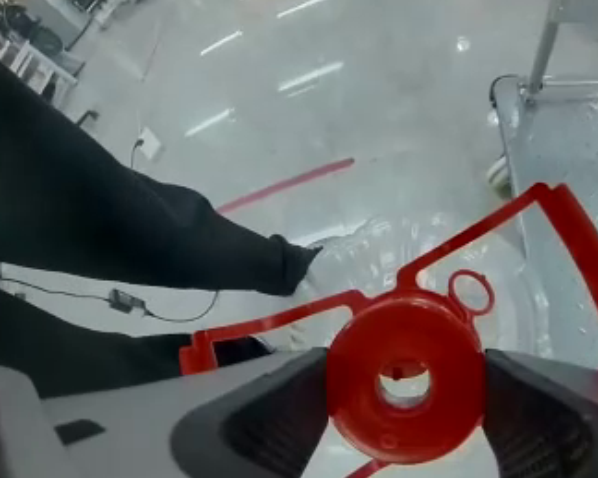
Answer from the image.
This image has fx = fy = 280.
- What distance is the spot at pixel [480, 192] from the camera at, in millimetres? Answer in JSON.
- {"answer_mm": 615}
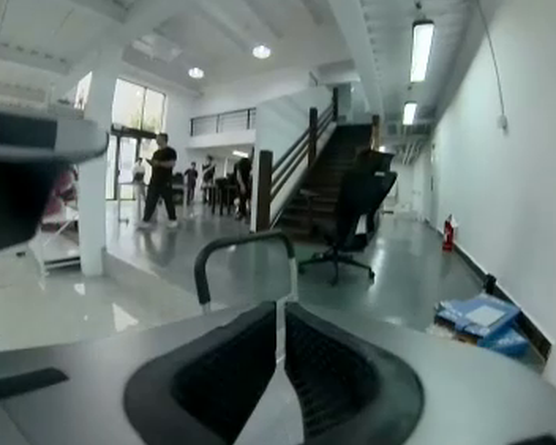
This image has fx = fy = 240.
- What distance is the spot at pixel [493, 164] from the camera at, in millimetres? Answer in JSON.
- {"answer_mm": 1493}
